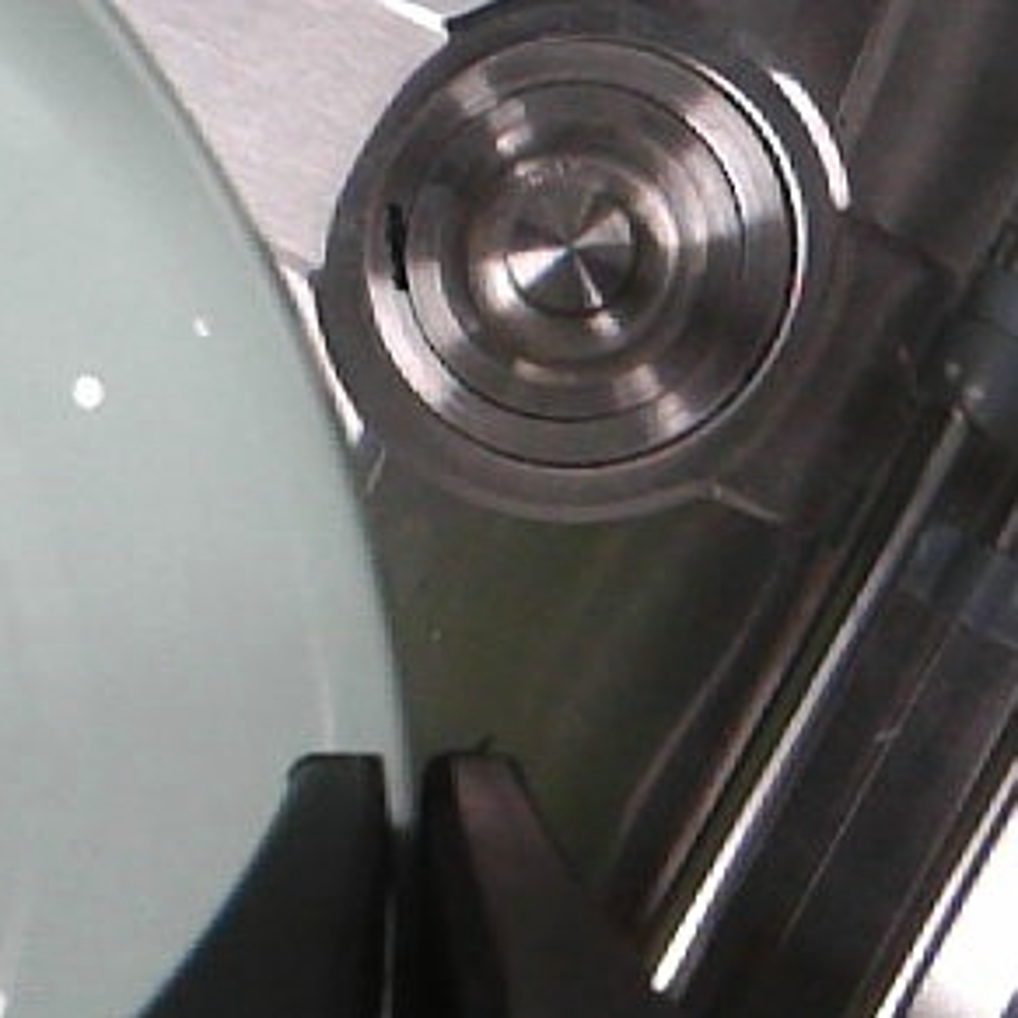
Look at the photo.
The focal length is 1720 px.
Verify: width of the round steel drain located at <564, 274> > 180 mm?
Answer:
nope
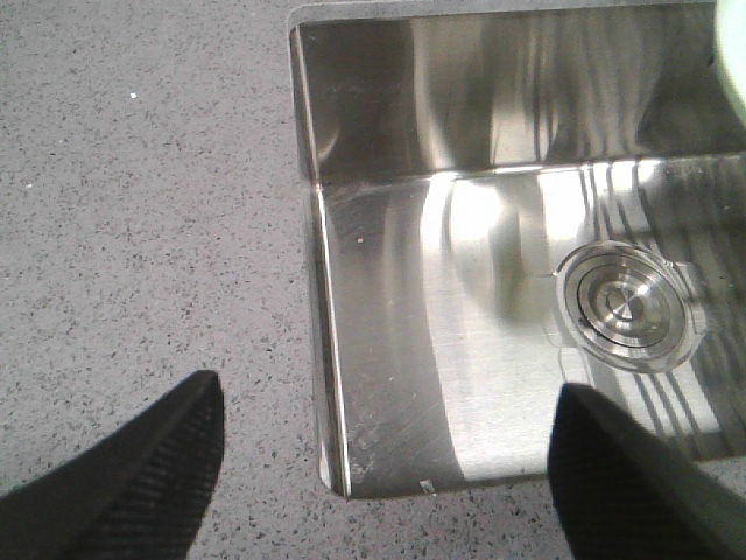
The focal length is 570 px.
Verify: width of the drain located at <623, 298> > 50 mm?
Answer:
yep
